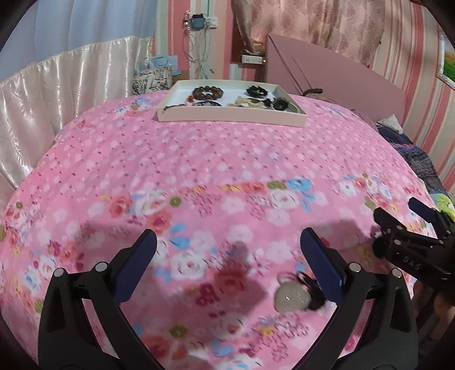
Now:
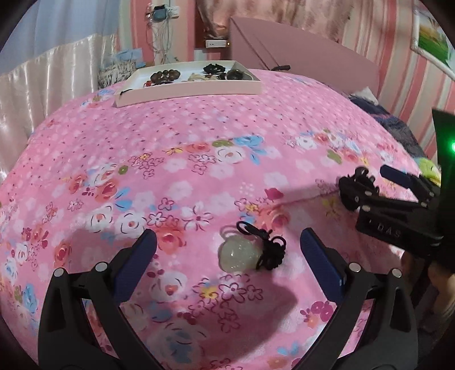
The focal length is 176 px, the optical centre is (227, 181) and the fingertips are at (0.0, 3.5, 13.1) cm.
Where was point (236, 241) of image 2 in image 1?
[290, 286]
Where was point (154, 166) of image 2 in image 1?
[211, 203]
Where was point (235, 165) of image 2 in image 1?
[290, 212]
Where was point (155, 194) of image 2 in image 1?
[214, 236]
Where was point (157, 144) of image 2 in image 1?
[210, 177]
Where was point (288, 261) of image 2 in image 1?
[328, 303]
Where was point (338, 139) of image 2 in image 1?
[374, 185]
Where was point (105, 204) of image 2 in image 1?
[158, 239]
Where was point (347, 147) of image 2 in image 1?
[381, 193]
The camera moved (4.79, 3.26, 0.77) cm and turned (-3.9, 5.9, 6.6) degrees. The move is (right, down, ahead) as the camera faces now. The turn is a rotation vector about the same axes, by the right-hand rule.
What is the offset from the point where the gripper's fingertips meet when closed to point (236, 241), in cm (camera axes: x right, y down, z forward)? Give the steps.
Match in image 1: (290, 286)
Lens distortion: too large to triangulate
Depth by eye ≈ 13.9 cm
Right of the camera ≈ 0.8 cm
Down from the camera ≈ 4.9 cm
From the fingertips = (right, down, depth) − fingertips = (0.8, 4.9, 13.9) − (0.0, 3.5, 13.1) = (0.8, 1.4, 0.8) cm
Would the fingertips close on that exact spot? maybe
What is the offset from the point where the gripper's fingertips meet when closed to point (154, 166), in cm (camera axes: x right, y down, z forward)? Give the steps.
Match in image 1: (211, 203)
Lens distortion: too large to triangulate
Depth by eye ≈ 19.3 cm
Right of the camera ≈ -8.4 cm
Down from the camera ≈ -1.8 cm
From the fingertips = (right, down, depth) − fingertips = (-8.4, -1.8, 19.3) − (0.0, 3.5, 13.1) = (-8.4, -5.3, 6.2) cm
Would the fingertips close on that exact spot? no
